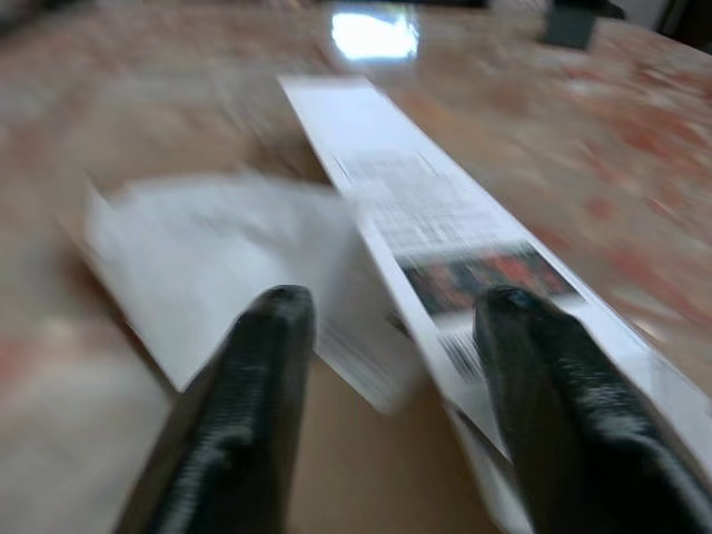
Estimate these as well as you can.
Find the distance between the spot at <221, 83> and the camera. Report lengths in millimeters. 408
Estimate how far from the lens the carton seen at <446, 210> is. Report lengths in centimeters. 17.7
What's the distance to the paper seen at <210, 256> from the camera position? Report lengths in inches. 6.8
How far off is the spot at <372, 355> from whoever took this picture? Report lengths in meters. 0.155
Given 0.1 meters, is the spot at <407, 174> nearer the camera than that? no
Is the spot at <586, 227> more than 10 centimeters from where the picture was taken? yes
